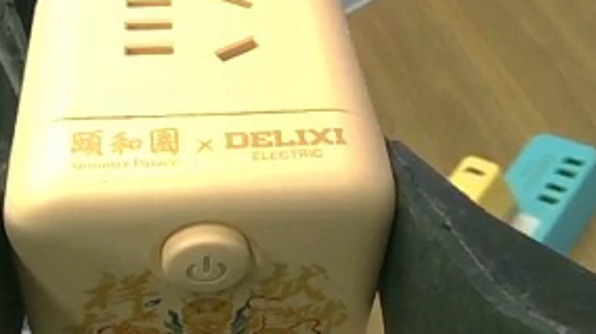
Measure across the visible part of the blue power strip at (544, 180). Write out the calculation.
Physical span ≈ 5.7 cm
Endpoints: (514, 160), (594, 214)
Apparent span = √((594 − 514)² + (214 − 160)²) = 97 px
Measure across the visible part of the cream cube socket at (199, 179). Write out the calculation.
Physical span ≈ 5.4 cm
Endpoints: (6, 185), (392, 174)
Apparent span = √((392 − 6)² + (185 − 174)²) = 386 px
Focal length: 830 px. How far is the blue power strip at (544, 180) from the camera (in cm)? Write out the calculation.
Depth = focal length × physical span ÷ apparent span = 830 × 5.7 ÷ 97 = 48.8 cm
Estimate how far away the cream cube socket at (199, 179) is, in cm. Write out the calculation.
Depth = focal length × physical span ÷ apparent span = 830 × 5.4 ÷ 386 = 11.6 cm
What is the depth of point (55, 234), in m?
0.113
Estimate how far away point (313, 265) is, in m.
0.122
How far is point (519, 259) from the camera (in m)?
0.091
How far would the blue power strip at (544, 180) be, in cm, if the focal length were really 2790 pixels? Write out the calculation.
Depth = focal length × physical span ÷ apparent span = 2790 × 5.7 ÷ 97 = 163.9 cm
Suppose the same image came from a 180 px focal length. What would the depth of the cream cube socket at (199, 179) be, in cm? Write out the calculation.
Depth = focal length × physical span ÷ apparent span = 180 × 5.4 ÷ 386 = 2.5 cm
